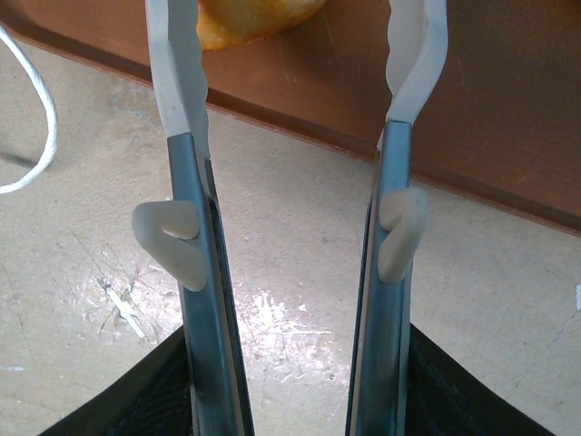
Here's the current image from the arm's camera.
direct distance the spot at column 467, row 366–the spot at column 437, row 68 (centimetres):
16.6
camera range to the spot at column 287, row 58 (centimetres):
16.8
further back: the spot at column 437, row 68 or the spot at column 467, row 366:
spot at column 467, row 366
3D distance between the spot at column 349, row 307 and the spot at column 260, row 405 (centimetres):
7.5
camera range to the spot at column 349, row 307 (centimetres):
18.6
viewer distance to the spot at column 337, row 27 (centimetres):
16.5
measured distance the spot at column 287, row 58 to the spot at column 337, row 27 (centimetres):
2.7
